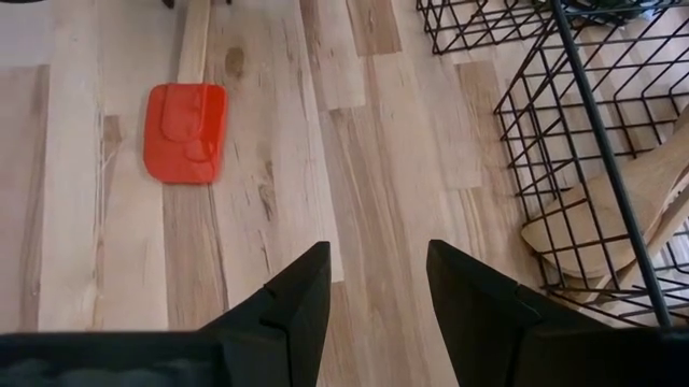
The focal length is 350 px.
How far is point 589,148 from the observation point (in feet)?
1.011

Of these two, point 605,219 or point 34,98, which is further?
point 34,98

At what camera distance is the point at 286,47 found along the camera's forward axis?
316mm

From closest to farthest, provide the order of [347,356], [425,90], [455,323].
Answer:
[455,323] → [347,356] → [425,90]

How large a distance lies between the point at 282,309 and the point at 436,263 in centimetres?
4.8

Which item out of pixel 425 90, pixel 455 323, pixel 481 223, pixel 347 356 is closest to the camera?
pixel 455 323

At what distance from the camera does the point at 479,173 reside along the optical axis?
296 millimetres

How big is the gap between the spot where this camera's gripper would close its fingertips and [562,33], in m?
0.170

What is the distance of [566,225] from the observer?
24.3 centimetres

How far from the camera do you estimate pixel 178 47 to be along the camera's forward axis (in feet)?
1.012

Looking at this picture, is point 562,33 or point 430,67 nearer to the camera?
point 562,33

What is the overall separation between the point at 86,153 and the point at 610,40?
19.19 inches

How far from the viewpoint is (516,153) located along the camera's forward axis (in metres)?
0.303

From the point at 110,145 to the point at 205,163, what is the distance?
0.273 feet

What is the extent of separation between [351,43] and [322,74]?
1.69 inches

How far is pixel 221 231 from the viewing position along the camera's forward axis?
270mm

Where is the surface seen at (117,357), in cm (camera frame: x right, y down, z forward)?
(-2.4, 1.7, 3.5)

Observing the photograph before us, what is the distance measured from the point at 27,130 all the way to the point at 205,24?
0.555ft

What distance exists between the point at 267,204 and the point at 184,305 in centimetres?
9.5

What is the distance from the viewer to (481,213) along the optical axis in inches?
11.28

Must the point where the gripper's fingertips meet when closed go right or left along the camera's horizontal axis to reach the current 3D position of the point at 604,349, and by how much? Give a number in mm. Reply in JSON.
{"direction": "right", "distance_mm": 20}

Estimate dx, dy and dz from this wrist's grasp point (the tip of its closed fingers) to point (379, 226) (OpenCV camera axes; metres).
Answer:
(0.012, 0.007, 0.170)

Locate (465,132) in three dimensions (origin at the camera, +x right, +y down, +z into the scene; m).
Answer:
(0.100, -0.054, 0.305)

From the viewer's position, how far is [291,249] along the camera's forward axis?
270mm

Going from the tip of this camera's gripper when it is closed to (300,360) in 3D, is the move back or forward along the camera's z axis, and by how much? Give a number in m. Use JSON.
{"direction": "back", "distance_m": 0.042}

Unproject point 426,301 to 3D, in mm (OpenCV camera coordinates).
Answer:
(57, 82, 266)

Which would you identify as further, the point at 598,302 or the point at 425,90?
the point at 425,90
